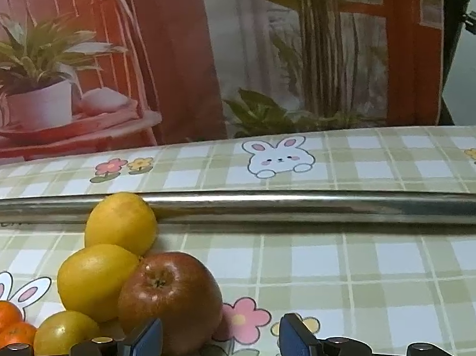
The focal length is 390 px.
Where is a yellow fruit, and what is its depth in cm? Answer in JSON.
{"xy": [122, 220], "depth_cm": 28.5}
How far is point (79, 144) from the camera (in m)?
0.69
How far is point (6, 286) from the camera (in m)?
0.32
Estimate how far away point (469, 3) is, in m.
0.60
